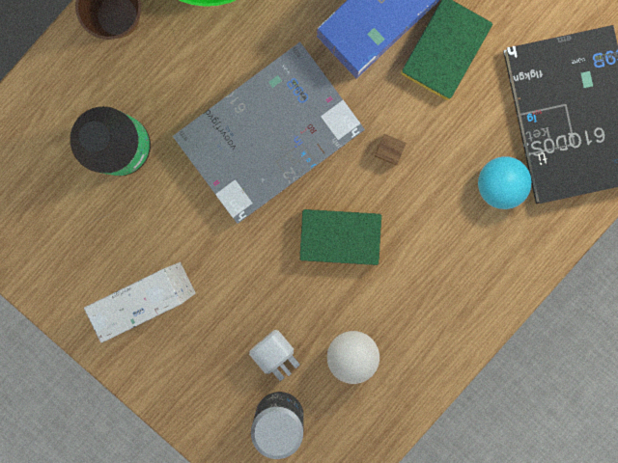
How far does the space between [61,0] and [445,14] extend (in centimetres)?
65.6

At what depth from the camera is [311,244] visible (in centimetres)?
160.4

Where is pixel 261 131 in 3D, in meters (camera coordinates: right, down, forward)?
(-0.051, -0.108, 1.603)

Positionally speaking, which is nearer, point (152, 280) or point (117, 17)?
point (152, 280)

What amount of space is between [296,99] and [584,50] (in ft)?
1.028

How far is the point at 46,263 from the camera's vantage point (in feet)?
5.348

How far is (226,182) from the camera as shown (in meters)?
1.604

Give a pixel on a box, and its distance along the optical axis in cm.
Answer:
(139, 302), 144.5 cm

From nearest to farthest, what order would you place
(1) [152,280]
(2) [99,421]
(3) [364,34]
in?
(1) [152,280]
(3) [364,34]
(2) [99,421]

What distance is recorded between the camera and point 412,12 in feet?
5.081

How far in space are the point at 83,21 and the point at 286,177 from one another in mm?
270

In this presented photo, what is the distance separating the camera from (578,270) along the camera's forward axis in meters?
2.551

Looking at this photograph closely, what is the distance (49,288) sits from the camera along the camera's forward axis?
1631mm

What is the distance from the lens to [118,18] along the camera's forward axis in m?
1.622

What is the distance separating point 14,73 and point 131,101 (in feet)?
0.434

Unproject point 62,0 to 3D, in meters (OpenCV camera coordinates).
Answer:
(-0.337, -0.316, 2.036)

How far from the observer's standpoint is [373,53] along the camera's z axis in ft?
5.083

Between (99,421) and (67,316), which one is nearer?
(67,316)
